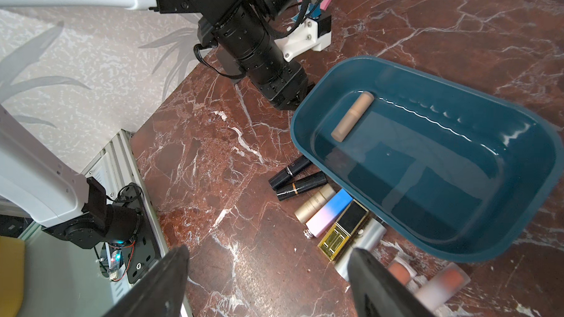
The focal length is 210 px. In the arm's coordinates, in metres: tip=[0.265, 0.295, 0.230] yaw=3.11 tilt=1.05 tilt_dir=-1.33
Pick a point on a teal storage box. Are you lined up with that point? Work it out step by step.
Teal storage box: at (447, 158)
Where the gripper would land if lowered straight down: (339, 263)
Error right in the picture ≈ 0.148 m
Error up in the picture ≈ 0.109 m
Picture right, in the arm's axes = (cos(yaw), sin(yaw)) = (cos(3.11), sin(3.11)) = (-1.000, 0.032)
Picture up, in the arm's axes = (-sin(yaw), cos(yaw)) = (-0.032, -1.000)
Move = error right * picture right + error up * picture up = 0.148 * (-1.000, 0.032) + 0.109 * (-0.032, -1.000) = (-0.151, -0.104) m
Target = tip + move = (0.265, 0.295) + (-0.151, -0.104) = (0.114, 0.191) m
Length of the move = sqrt((-0.151)^2 + (-0.104)^2) = 0.183 m
Lined up (within 0.02 m)? 0.183 >= 0.02, so no
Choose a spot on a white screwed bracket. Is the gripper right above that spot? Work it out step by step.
White screwed bracket: at (303, 40)
Where the gripper would land if lowered straight down: (339, 263)
Error right in the picture ≈ 0.005 m (measured parallel to the ground, though from here the point appears left of the landing spot)
Error up in the picture ≈ 0.273 m
Picture right, in the arm's axes = (cos(yaw), sin(yaw)) = (cos(3.11), sin(3.11)) = (-1.000, 0.032)
Picture up, in the arm's axes = (-sin(yaw), cos(yaw)) = (-0.032, -1.000)
Move = error right * picture right + error up * picture up = 0.005 * (-1.000, 0.032) + 0.273 * (-0.032, -1.000) = (-0.014, -0.273) m
Target = tip + move = (0.265, 0.295) + (-0.014, -0.273) = (0.251, 0.022) m
Length of the move = sqrt((-0.014)^2 + (-0.273)^2) = 0.273 m
Lined up (within 0.02 m)? 0.273 >= 0.02, so no
